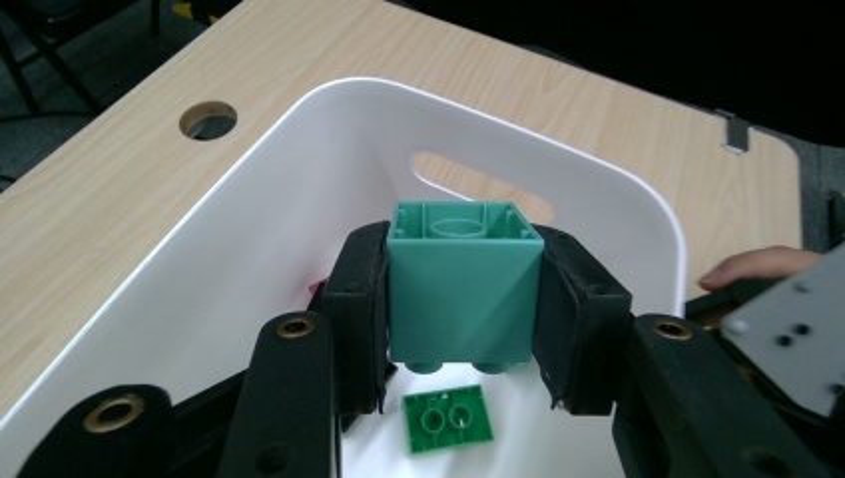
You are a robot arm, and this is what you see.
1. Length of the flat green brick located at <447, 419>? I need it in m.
0.045m
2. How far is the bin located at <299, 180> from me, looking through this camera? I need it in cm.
22.3cm
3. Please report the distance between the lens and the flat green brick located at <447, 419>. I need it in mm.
248mm
